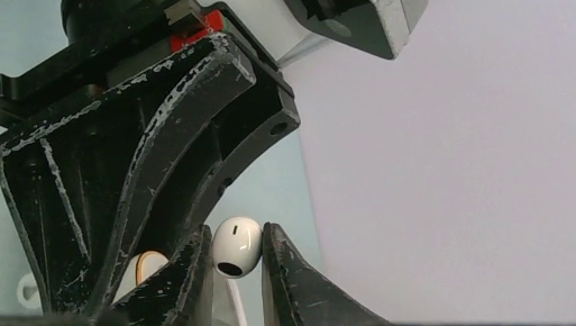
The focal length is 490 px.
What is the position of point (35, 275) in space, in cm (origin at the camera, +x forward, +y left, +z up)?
(16.6, 9.2, -4.1)

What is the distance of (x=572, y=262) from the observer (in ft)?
2.182

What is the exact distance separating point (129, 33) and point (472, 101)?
0.737 m

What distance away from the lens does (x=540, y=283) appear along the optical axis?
675 millimetres

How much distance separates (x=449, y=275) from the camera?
736 millimetres

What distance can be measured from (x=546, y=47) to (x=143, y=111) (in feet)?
2.533

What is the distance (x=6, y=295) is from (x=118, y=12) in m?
0.257

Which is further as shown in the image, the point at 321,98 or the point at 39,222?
the point at 321,98

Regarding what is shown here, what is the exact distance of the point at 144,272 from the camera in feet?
0.540

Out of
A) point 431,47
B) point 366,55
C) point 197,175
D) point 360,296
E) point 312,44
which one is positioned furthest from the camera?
point 312,44

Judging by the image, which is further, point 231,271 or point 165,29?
point 165,29

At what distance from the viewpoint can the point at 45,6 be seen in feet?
1.549

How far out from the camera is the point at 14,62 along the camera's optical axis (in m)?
0.412

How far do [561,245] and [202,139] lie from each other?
64.0 cm

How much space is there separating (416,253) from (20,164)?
686 millimetres

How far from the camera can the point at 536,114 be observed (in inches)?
29.52

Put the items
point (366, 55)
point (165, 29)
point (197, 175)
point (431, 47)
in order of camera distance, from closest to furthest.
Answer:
point (165, 29), point (197, 175), point (431, 47), point (366, 55)

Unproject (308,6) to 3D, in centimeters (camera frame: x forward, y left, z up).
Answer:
(16.3, -0.6, 5.2)

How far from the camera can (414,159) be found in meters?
0.825

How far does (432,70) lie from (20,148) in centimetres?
79.1

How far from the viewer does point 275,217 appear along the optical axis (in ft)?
2.453

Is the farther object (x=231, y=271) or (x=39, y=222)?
(x=39, y=222)

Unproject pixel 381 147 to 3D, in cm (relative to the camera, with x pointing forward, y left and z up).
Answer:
(86.3, -15.9, 2.6)
